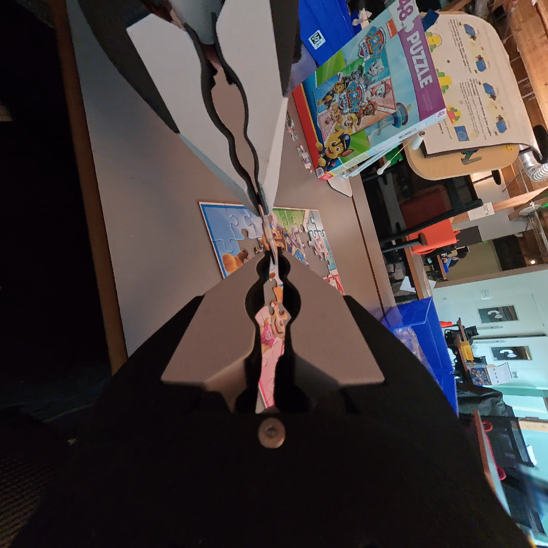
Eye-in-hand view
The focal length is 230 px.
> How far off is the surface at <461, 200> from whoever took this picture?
119.5 centimeters
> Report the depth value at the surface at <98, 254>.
14.6 centimeters
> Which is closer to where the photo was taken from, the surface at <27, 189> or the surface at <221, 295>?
the surface at <221, 295>
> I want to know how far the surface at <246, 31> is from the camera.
10.1 centimeters
